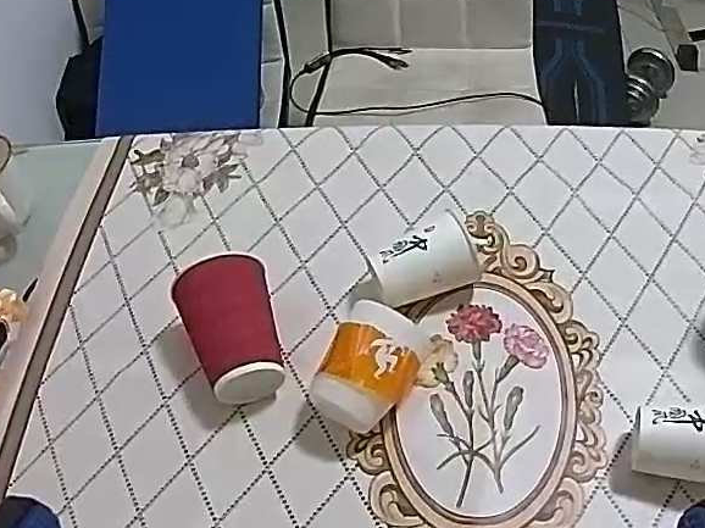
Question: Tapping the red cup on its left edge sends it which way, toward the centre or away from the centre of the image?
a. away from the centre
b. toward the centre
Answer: b.

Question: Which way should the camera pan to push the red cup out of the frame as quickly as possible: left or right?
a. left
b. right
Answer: b.

